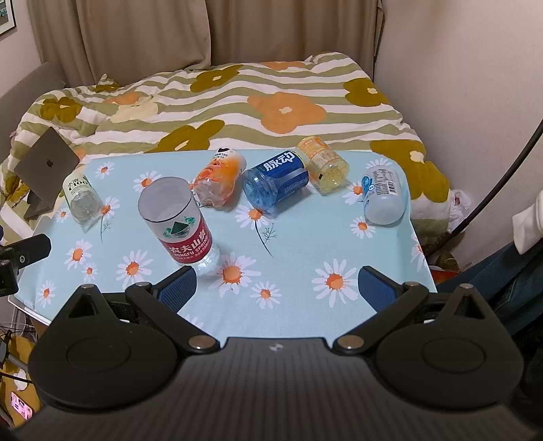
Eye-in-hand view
[request] The spot near [81, 196] or the spot at [83, 57], farther from camera?
[reply] The spot at [83, 57]
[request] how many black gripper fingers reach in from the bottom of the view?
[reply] there are two black gripper fingers.
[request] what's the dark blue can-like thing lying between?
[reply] two orange-ish can-like things
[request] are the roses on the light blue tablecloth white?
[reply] the white flowers on the tablecloth are daisies, not roses.
[request] The spot at [384, 168] and the upright red-labelled cup near [179, 223]: which is further from the camera?
[reply] The spot at [384, 168]
[request] How much distance lies between the spot near [81, 196] and the upright red-labelled cup near [179, 223], point to point, in millimetres?
[reply] Around 268 mm
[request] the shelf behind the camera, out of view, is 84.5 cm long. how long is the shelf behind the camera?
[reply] the shelf is 84.5 cm long.
